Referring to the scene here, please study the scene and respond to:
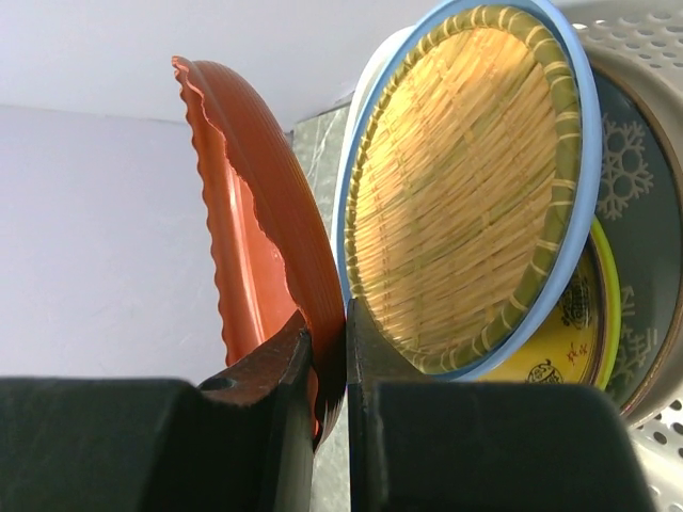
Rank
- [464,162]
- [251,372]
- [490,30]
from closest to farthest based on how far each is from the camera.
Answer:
[251,372] → [490,30] → [464,162]

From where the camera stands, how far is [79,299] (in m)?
0.661

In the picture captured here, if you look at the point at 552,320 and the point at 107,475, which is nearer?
the point at 107,475

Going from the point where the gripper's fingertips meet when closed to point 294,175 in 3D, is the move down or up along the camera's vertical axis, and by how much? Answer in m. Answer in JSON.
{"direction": "up", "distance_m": 0.040}

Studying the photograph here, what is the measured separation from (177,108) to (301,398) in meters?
0.648

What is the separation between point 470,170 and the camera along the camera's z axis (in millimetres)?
202

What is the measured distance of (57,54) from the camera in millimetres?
417

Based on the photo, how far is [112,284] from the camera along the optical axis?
0.680 m

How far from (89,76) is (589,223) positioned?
1.797 feet

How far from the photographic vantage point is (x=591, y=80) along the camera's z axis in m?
0.137

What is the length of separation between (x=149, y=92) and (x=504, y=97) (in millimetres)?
508

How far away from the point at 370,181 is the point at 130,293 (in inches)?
22.53

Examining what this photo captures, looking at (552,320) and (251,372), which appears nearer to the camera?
(251,372)

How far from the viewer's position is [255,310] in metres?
0.185

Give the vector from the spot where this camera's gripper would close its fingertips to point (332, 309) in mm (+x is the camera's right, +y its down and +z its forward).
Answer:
(1, -3, -35)

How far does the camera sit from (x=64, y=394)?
33 millimetres

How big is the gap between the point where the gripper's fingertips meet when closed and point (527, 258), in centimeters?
7.3

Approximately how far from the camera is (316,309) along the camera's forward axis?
0.110m

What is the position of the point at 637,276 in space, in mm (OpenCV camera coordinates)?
(110, 9, 159)

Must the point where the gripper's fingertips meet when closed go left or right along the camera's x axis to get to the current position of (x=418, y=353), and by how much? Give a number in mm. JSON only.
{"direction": "right", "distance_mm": 40}

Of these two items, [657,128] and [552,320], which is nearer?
[657,128]

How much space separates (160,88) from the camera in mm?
525

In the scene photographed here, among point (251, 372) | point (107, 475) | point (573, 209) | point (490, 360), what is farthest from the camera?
point (490, 360)

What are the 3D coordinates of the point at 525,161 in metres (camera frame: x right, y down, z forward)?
(0.069, -0.036, 0.164)

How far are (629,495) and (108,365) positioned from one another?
80.2 centimetres

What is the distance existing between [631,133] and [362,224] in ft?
0.528

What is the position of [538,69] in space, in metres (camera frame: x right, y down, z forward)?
(0.071, -0.069, 0.156)
